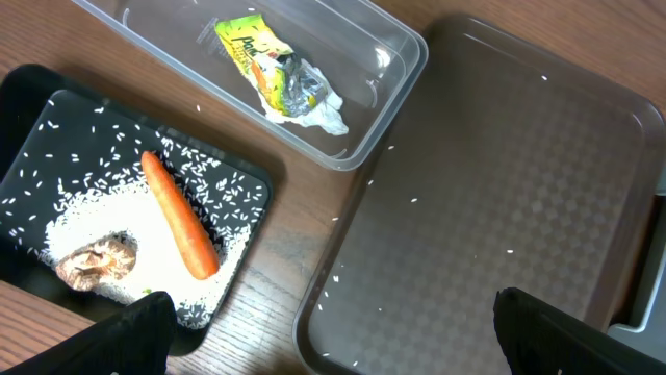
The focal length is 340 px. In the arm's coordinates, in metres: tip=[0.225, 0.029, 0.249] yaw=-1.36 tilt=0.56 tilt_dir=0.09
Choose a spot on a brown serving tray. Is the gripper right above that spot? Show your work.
Brown serving tray: at (507, 191)
Spot straight below the gripper: (314, 245)
Gap right in the image ~ 0.207 m
Gap up in the image ~ 0.059 m
Image right, in the arm's axes = (cos(yaw), sin(yaw)) = (cos(-1.36), sin(-1.36)) = (0.209, -0.978)
Image up, in the arm's axes = (-sin(yaw), cos(yaw)) = (0.978, 0.209)
Move = gap right * image right + gap up * image up = 0.207 * (0.209, -0.978) + 0.059 * (0.978, 0.209) = (0.101, -0.190) m
Target = tip + move = (0.225, 0.029) + (0.101, -0.190) = (0.326, -0.161) m
Distance to move = sqrt(0.101**2 + (-0.190)**2) = 0.215 m
Lined up (within 0.02 m)? 0.215 >= 0.02, so no
